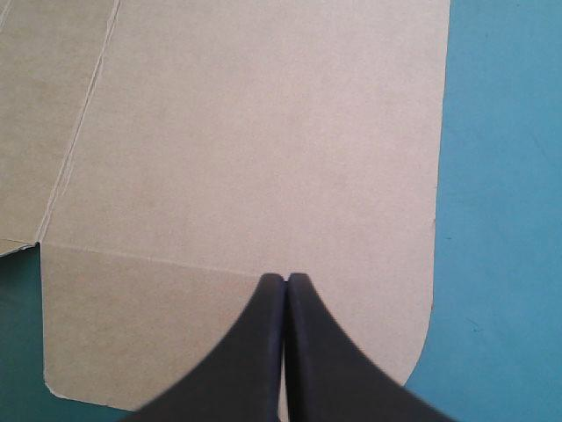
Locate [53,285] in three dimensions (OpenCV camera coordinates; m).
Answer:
(-0.160, 0.067, 0.309)

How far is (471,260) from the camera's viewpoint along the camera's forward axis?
12.35 inches

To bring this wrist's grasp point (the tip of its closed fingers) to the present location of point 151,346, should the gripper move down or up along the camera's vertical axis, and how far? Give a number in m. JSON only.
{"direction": "down", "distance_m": 0.074}

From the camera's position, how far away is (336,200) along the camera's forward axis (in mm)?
326

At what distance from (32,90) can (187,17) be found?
139mm

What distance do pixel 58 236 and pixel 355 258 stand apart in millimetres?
216

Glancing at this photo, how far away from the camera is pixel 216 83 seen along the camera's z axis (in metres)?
0.355

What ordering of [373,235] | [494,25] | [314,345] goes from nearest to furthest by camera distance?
[314,345], [373,235], [494,25]

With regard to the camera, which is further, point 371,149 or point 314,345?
point 371,149

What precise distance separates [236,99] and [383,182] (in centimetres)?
13.4

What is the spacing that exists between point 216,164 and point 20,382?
0.641 ft

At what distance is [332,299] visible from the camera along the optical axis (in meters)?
0.303

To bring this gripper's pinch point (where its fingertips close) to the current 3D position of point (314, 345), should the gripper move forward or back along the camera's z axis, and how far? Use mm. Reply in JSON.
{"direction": "back", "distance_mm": 40}

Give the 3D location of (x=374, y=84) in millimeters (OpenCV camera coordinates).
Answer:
(77, -86, 353)

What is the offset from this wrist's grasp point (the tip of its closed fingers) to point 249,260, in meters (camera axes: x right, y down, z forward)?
(-0.023, 0.019, 0.192)

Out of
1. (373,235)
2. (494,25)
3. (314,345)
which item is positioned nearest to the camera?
(314,345)

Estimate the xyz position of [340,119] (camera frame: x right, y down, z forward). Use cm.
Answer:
(4.8, -5.7, 34.5)

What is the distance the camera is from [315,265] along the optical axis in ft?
1.021

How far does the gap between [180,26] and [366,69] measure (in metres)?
0.160

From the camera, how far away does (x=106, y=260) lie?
1.033 ft

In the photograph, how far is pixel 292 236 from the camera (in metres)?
0.319

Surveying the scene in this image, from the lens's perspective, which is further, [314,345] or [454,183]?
[454,183]

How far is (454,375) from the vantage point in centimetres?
29.1

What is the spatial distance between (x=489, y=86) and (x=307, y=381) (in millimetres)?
347

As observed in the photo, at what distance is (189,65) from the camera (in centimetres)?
35.9

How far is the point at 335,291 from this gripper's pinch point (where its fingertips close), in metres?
0.190
